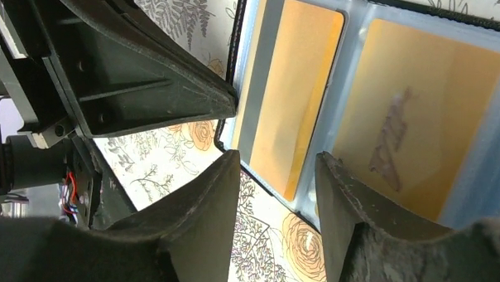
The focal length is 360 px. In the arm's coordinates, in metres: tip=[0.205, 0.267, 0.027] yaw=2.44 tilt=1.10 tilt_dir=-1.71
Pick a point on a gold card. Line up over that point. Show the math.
Gold card: pixel (428, 75)
Spot straight below the gripper: (301, 155)
Offset right in the picture ≈ 0.058 m
Offset up in the picture ≈ 0.031 m
Picture right, in the arm's axes = (cos(yaw), sin(yaw)) = (cos(2.44), sin(2.44)) = (-0.764, 0.645)
Picture up, in the arm's axes = (-sin(yaw), cos(yaw)) = (-0.645, -0.764)
Move = offset right × picture right + offset up × picture up = 0.058 × (-0.764, 0.645) + 0.031 × (-0.645, -0.764) = (-0.064, 0.014) m
Target = tip + move = (0.205, 0.267) + (-0.064, 0.014) = (0.141, 0.281) m
Length of the move = √((-0.064)² + 0.014²) = 0.066 m
Already lined up (within 0.02 m)? 0.066 ≥ 0.02, so no
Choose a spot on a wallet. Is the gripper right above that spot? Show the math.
Wallet: pixel (462, 106)
Spot straight below the gripper: (301, 155)
Offset right in the picture ≈ 0.068 m
Offset up in the picture ≈ 0.021 m
Picture right, in the arm's axes = (cos(yaw), sin(yaw)) = (cos(2.44), sin(2.44)) = (-0.764, 0.645)
Picture up, in the arm's axes = (-sin(yaw), cos(yaw)) = (-0.645, -0.764)
Move = offset right × picture right + offset up × picture up = 0.068 × (-0.764, 0.645) + 0.021 × (-0.645, -0.764) = (-0.065, 0.028) m
Target = tip + move = (0.205, 0.267) + (-0.065, 0.028) = (0.140, 0.295) m
Length of the move = √((-0.065)² + 0.028²) = 0.071 m
Lined up (within 0.02 m)? 0.071 ≥ 0.02, so no
